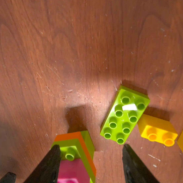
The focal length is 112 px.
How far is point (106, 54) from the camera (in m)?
0.112
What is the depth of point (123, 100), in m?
0.114
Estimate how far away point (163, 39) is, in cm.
10.0
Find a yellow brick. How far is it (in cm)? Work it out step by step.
Location: (158, 130)
Opposite edges: (154, 141), (160, 119)
Span in pixels = √((160 - 154)² + (141 - 119)²) = 23 px
Real span ≈ 2.5 cm
Distance = focal length · real span / span in pixels = 112 · 2.5 / 23 = 12.2 cm
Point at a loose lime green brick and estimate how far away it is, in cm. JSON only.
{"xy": [125, 114], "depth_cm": 11.9}
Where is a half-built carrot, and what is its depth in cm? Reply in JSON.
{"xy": [74, 141], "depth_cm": 11.9}
